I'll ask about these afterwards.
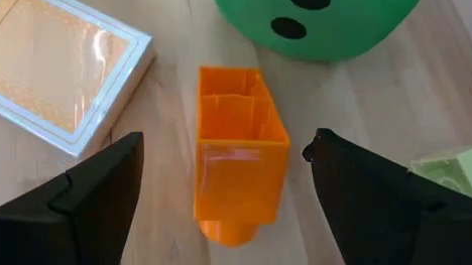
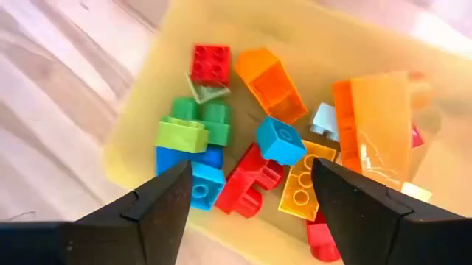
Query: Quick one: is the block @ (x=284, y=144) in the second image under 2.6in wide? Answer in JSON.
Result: {"answer": true}
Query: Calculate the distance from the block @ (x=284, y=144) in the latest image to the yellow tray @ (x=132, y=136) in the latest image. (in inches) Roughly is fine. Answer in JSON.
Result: {"answer_in": 7}
